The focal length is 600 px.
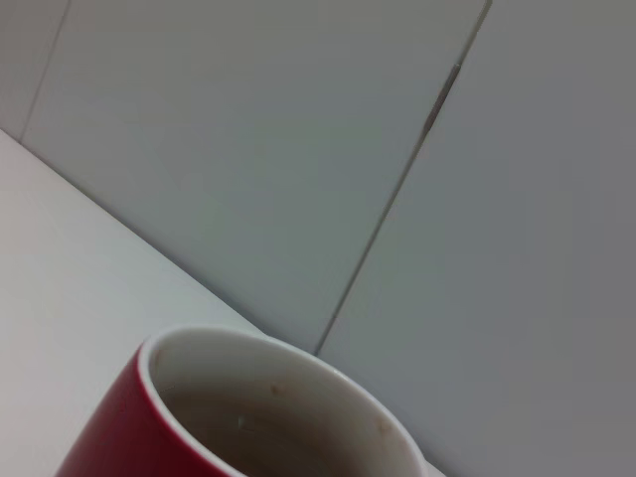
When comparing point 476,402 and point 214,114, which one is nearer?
point 476,402

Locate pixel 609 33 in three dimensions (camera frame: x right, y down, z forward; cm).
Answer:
(16.4, -11.9, 34.9)

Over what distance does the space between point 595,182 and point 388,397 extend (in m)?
0.19

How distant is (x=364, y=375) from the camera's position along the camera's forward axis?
421 millimetres

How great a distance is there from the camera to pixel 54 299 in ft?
1.18

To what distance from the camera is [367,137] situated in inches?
16.73

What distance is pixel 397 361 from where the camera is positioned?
0.41 meters

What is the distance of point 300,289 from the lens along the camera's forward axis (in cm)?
44.9

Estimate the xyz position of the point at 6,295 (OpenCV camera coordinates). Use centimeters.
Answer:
(-17.6, 3.1, 33.6)

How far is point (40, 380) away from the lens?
0.929ft

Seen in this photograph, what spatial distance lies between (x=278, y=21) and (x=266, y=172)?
4.54 inches

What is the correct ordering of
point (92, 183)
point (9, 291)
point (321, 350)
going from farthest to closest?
point (92, 183) → point (321, 350) → point (9, 291)

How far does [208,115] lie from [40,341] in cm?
24.4

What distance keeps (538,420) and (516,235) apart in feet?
0.37

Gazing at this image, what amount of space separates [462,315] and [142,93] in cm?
33.6

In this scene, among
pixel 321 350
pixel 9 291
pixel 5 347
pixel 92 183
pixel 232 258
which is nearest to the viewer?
pixel 5 347

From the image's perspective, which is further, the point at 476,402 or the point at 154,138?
the point at 154,138

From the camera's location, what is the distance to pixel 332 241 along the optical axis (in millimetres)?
437

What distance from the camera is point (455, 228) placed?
15.45 inches

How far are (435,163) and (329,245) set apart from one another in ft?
0.32

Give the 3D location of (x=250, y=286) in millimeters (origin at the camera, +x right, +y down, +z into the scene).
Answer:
(-58, 37, 470)

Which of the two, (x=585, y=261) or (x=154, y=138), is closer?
(x=585, y=261)

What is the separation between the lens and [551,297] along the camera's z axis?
36.4 centimetres
